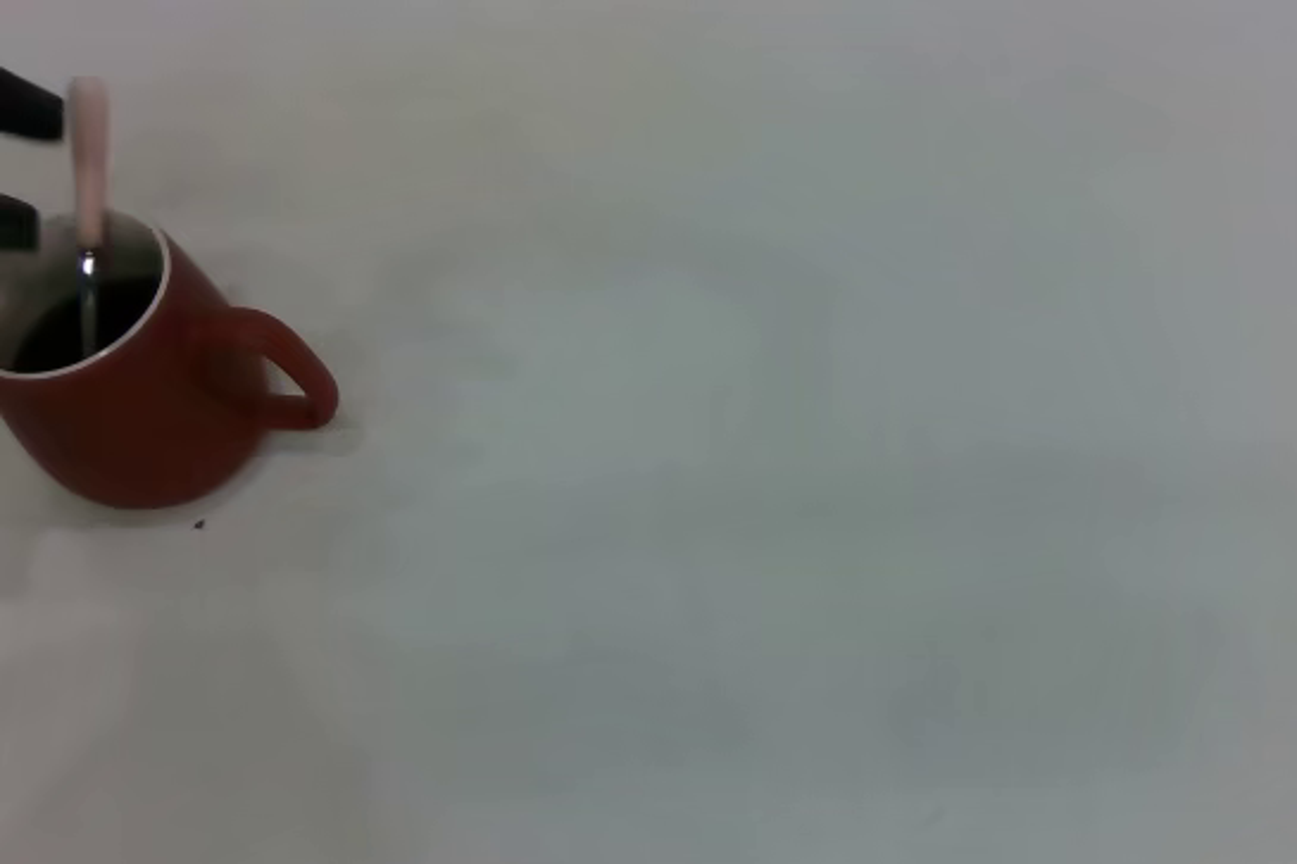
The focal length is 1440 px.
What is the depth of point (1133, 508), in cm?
56.4
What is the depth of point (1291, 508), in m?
0.560
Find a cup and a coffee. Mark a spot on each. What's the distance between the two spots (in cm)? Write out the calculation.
Cup: pixel (160, 415), depth ≈ 54.5 cm
Coffee: pixel (51, 346), depth ≈ 57.0 cm
Gap in the image plane ≈ 6.0 cm
Depth gap = 57.0 - 54.5 = 2.5 cm
Distance = sqrt(gap in the image plane^2 + depth gap^2) = sqrt(6.0^2 + 2.5^2) = 6.5 cm
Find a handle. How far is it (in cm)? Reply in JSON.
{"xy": [251, 332], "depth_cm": 54.3}
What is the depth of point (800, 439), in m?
0.589
